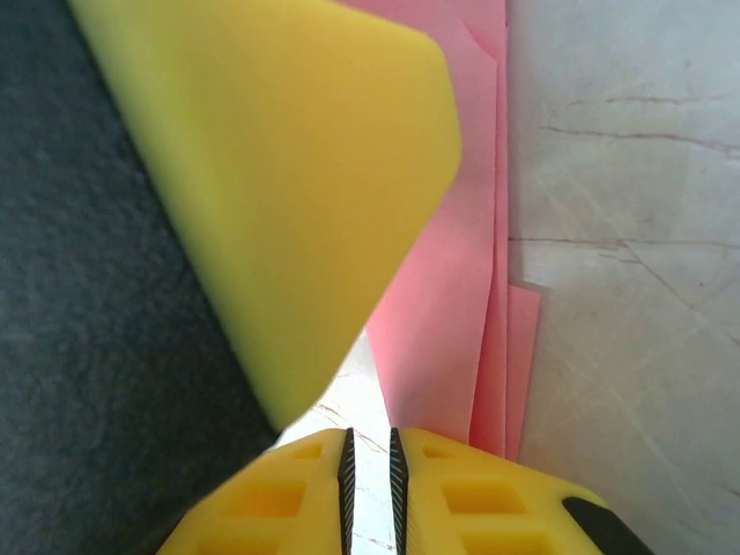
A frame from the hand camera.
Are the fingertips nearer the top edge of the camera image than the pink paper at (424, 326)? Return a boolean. False.
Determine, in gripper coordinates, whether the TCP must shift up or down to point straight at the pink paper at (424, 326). Up.
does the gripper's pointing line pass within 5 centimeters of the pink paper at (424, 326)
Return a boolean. True
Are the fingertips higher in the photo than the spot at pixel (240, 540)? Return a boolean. True.
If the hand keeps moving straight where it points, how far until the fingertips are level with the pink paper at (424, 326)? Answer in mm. About 12 millimeters.
